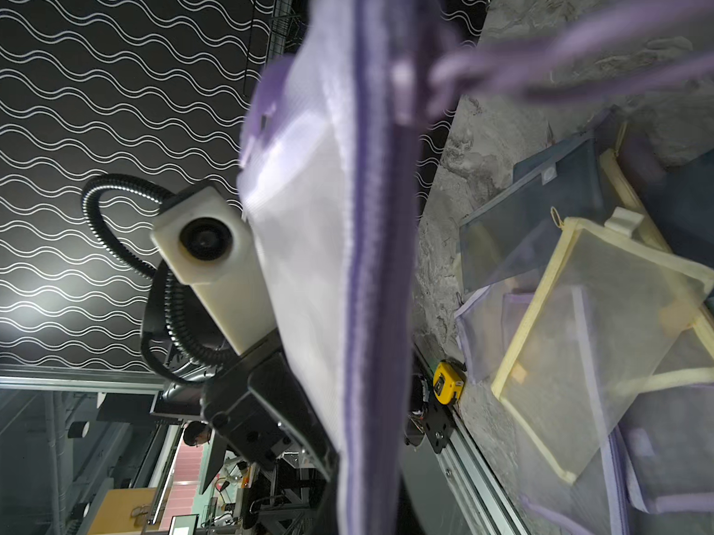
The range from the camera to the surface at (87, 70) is 0.56 m.
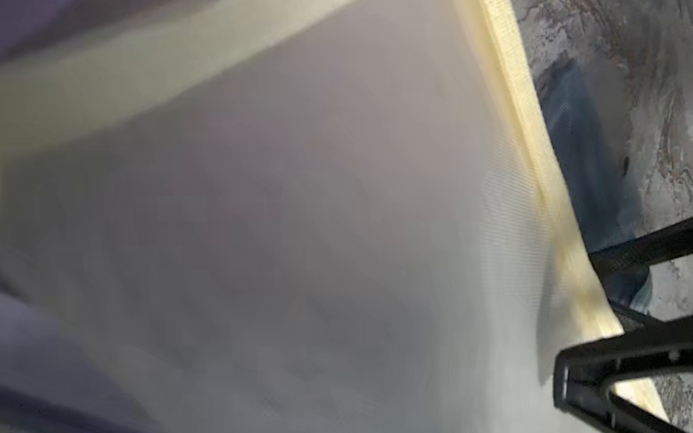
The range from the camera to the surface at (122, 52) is 0.09 m.
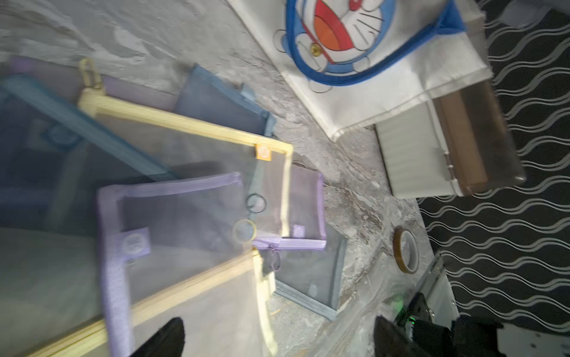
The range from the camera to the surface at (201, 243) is 0.19 m.
